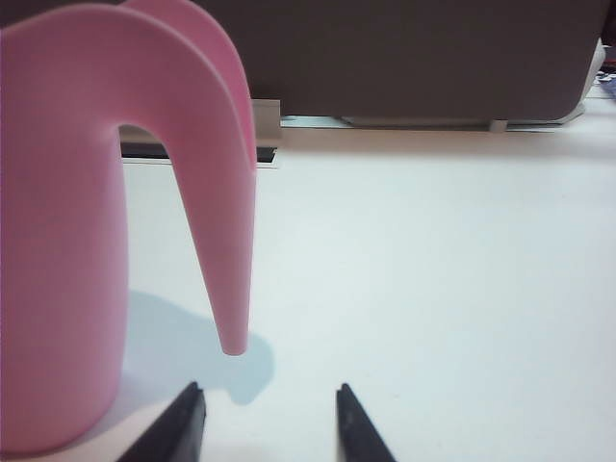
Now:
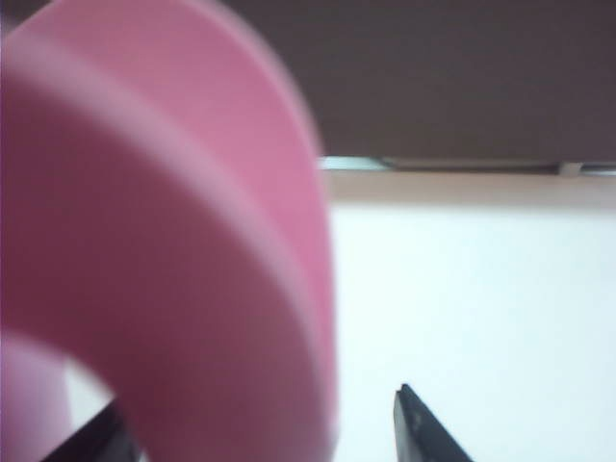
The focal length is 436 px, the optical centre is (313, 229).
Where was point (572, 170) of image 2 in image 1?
[499, 127]
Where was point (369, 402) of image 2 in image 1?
[314, 277]
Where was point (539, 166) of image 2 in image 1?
[475, 124]
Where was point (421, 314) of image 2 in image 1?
[359, 226]
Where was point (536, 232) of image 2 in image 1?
[460, 173]
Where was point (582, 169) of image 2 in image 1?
[507, 127]
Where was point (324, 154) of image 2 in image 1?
[294, 113]
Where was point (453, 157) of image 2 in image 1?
[403, 116]
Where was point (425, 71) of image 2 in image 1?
[377, 41]
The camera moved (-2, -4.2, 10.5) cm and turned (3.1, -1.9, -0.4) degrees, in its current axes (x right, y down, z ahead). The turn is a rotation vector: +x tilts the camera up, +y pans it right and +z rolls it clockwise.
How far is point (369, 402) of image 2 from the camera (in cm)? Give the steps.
Match in image 1: (314, 277)
Lens distortion: small
Corrected for the turn = (314, 277) rotated by (-3.1, 1.9, 0.4) degrees = (328, 301)
Shift in y = 301 - 402 = -101 px
Pixels from centre = 301 - 229 = 72 px
Depth = (focal length * move down - pixels from centre * move ahead) / shift = (436 * (-4.2) - 72 * 10.5) / (-101) = (-1831.2 - 756) / (-101) = -2587.2 / (-101) = 25.6 cm
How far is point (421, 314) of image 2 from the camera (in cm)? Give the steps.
Match in image 1: (359, 226)
Lens distortion: small
Corrected for the turn = (359, 226) rotated by (-3.1, 1.9, 0.4) degrees = (374, 250)
Shift in y = 250 - 314 = -64 px
Pixels from centre = 250 - 229 = 21 px
Depth = (focal length * move down - pixels from centre * move ahead) / shift = (436 * (-4.2) - 21 * 10.5) / (-64) = (-1831.2 - 220.5) / (-64) = -2051.7 / (-64) = 32.1 cm
